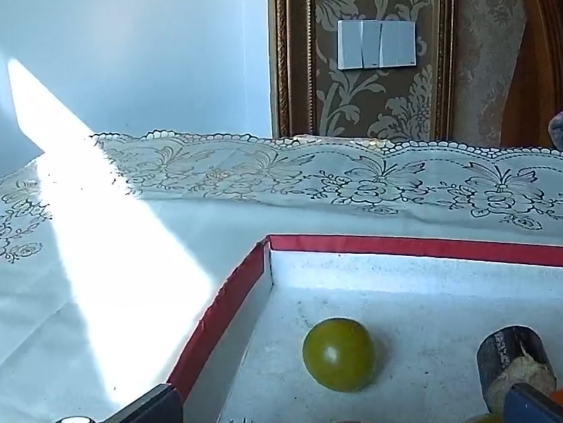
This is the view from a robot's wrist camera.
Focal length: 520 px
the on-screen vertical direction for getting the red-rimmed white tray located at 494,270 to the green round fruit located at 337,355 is down
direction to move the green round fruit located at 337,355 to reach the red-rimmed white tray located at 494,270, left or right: right
